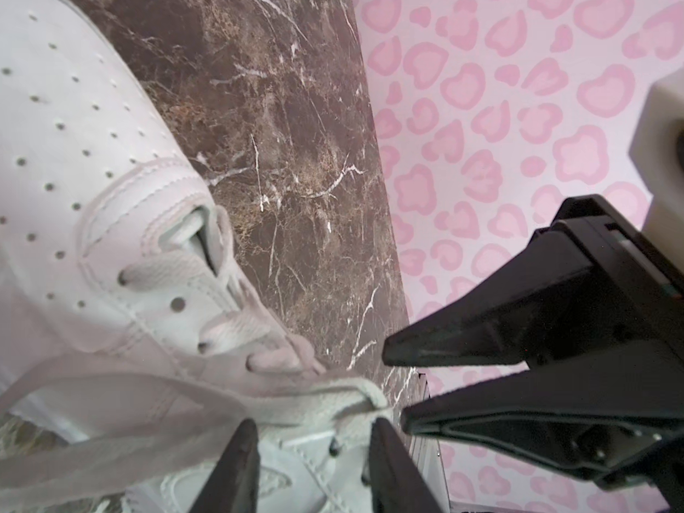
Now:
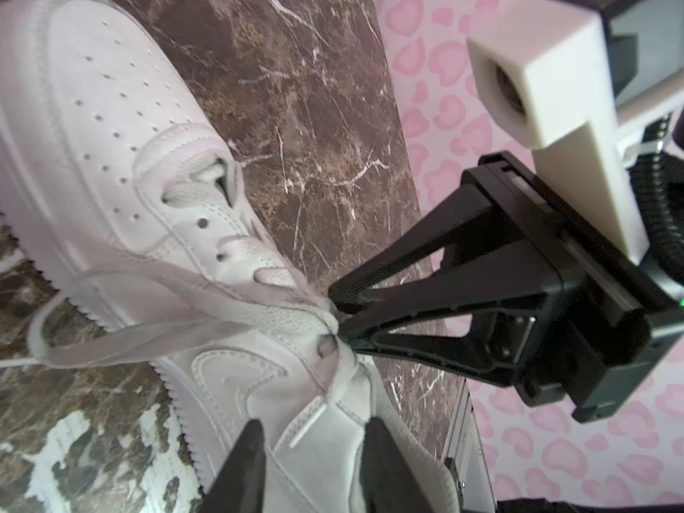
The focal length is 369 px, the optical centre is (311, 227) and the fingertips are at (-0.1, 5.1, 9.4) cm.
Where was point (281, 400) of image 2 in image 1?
out of view
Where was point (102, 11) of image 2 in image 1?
out of view
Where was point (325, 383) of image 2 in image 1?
[334, 488]
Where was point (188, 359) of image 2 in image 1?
[160, 477]
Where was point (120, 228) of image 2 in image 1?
[59, 321]
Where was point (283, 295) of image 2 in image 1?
[285, 383]
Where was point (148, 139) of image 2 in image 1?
[98, 191]
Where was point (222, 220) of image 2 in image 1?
[203, 295]
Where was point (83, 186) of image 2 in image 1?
out of view
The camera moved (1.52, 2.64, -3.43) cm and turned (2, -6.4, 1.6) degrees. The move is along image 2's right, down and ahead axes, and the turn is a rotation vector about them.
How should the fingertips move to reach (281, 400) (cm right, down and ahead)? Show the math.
Same point in image 1: out of view, so can't triangulate
Depth ≈ 14.1 cm
Right of the camera ≈ -1.1 cm
Down from the camera ≈ 6.2 cm
Offset = (right, down, depth) − fingertips = (-1.1, 6.2, 14.1) − (-0.1, 5.1, 9.4) = (-1.0, 1.1, 4.7) cm
Between the fingers? no
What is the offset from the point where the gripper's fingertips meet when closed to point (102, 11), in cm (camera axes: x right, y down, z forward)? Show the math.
Same point in image 1: out of view, so can't triangulate
Depth ≈ 14.0 cm
Right of the camera ≈ -7.9 cm
Down from the camera ≈ -7.7 cm
Offset = (right, down, depth) − fingertips = (-7.9, -7.7, 14.0) − (-0.1, 5.1, 9.4) = (-7.8, -12.8, 4.6) cm
Between the fingers? no
